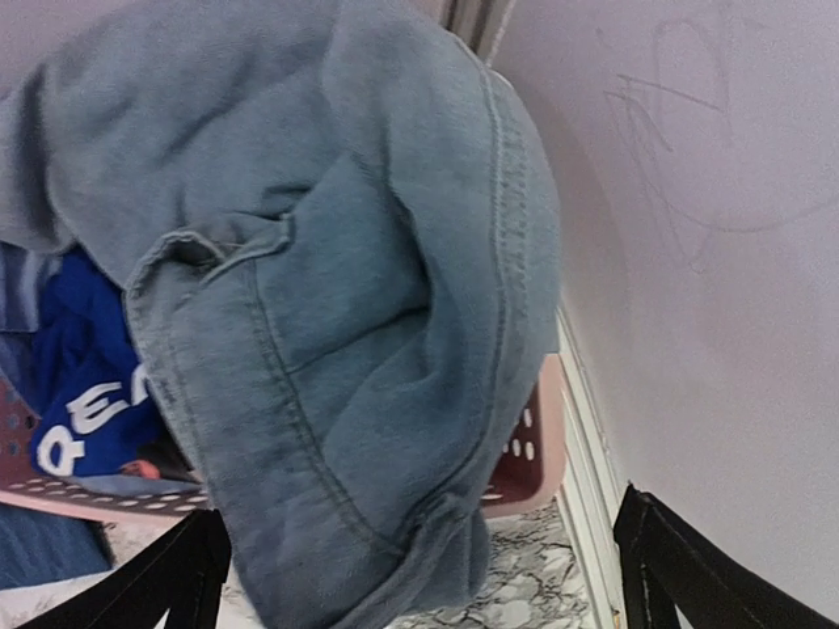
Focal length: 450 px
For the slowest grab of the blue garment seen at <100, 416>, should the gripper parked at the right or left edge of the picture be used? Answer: right
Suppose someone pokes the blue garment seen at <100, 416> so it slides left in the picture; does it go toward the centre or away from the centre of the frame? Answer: away from the centre
